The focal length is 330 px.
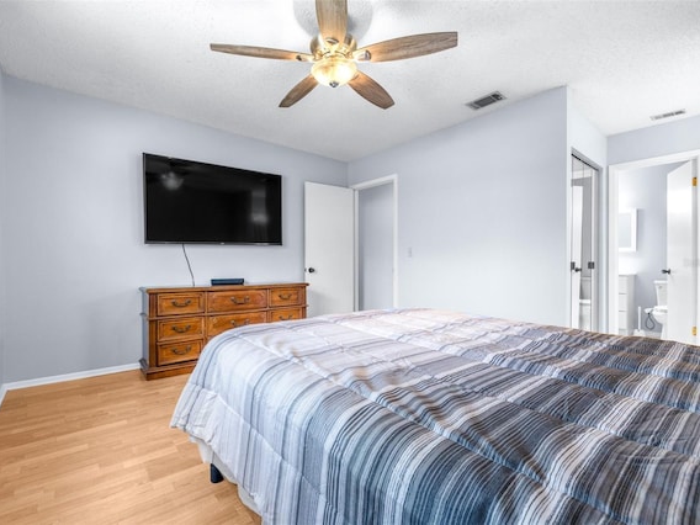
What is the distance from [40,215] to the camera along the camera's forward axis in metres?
2.60

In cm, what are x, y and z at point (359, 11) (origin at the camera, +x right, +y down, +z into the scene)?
(5, -139, 186)

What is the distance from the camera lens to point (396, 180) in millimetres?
4166

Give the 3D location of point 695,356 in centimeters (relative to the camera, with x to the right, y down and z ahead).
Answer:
(125, 34, 128)

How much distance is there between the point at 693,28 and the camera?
214cm

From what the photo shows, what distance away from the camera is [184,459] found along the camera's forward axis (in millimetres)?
1677

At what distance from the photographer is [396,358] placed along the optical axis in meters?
1.20

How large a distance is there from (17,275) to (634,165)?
19.1 ft

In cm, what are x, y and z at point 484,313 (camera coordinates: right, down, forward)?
(130, 50, 330)

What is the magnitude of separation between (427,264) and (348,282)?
1301 millimetres

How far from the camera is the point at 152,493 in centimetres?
143

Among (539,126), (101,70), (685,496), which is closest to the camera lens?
(685,496)

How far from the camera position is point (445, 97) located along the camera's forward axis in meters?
2.96

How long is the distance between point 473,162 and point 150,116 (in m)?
3.19

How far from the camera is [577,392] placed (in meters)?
0.93

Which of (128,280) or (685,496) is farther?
(128,280)

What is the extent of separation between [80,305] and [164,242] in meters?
0.86

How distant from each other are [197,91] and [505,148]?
2772 millimetres

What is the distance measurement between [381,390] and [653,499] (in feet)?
1.73

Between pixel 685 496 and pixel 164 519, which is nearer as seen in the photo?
pixel 685 496

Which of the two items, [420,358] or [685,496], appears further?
[420,358]

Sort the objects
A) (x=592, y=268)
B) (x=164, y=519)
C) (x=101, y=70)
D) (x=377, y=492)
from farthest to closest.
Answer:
1. (x=592, y=268)
2. (x=101, y=70)
3. (x=164, y=519)
4. (x=377, y=492)

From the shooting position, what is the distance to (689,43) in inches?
89.7
